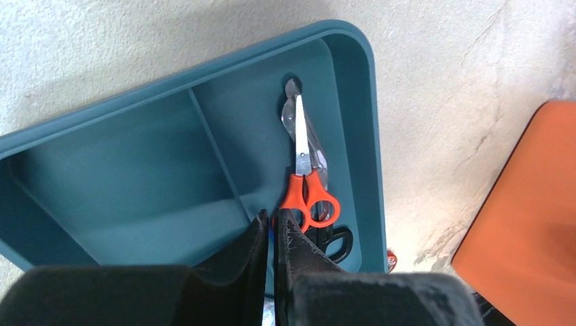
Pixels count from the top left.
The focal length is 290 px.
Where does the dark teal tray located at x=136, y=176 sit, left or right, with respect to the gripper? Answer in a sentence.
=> Measured against the claw, the dark teal tray located at x=136, y=176 lies left.
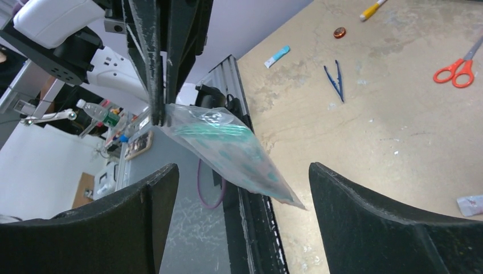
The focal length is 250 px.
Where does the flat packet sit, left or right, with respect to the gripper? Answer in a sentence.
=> Measured against the claw, the flat packet lies right.
